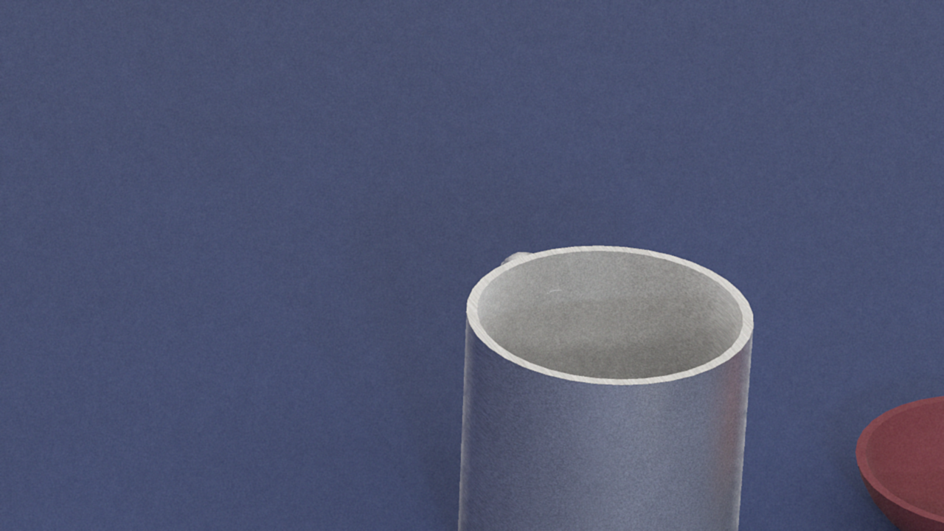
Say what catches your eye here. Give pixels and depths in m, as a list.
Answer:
- mug (602,428): 1.203 m

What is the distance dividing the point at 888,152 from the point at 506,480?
342 millimetres

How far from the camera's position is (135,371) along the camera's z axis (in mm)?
1364

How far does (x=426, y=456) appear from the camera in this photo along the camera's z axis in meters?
1.323

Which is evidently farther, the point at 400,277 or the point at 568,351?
the point at 400,277

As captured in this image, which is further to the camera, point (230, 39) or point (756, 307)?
point (230, 39)

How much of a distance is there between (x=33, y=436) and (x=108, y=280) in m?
0.104

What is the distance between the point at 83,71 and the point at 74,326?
0.192m

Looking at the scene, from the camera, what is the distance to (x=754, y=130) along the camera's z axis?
5.030 ft

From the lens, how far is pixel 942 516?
129.4 centimetres

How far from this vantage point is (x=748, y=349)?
4.021ft

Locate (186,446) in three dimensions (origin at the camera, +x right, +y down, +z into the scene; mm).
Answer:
(-89, 56, 1324)

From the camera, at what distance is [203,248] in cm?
143.9

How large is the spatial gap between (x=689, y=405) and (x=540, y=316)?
8.1 centimetres

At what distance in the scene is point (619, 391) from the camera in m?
1.198

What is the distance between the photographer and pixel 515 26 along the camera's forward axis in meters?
1.603

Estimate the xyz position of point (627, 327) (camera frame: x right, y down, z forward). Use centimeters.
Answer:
(4.7, 1.9, 127.8)
